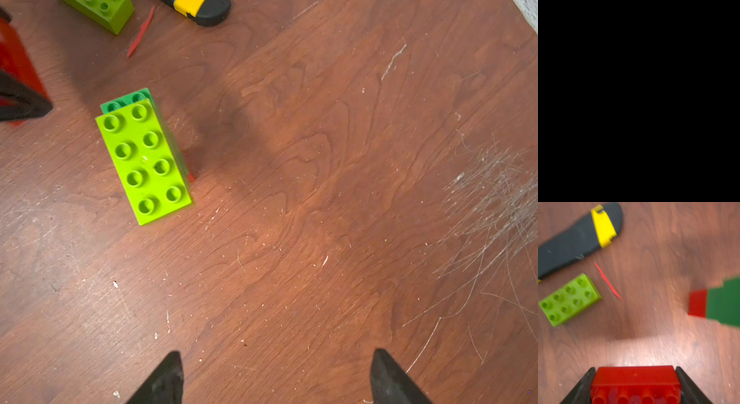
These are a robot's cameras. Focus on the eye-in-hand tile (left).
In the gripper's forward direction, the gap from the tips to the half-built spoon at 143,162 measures 0.094 metres.
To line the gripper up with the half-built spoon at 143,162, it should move 0.079 metres to the left and 0.035 metres up.
